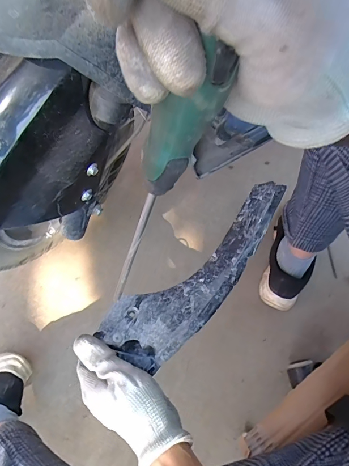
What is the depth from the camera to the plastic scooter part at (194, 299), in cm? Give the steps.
Edge pixels: (117, 355), (285, 189)
True span parallel to the image plane ≈ 25.0 cm
Apparent span = sqrt((285 - 117)^2 + (355 - 189)^2) = 236 px
Focal length ≈ 330 px
Depth = focal length * true span / apparent span = 330 * 25.0 / 236 = 35.0 cm
